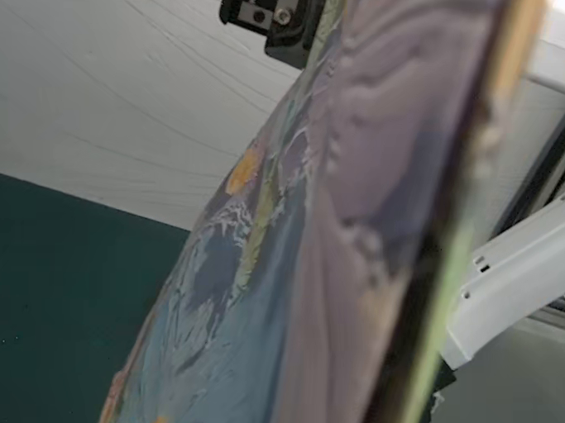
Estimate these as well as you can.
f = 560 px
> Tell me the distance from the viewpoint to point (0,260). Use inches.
22.5 inches
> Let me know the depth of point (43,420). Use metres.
0.459 metres
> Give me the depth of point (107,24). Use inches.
25.7 inches
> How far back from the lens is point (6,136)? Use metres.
0.712 metres
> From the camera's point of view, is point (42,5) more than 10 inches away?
yes
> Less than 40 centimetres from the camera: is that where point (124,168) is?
no
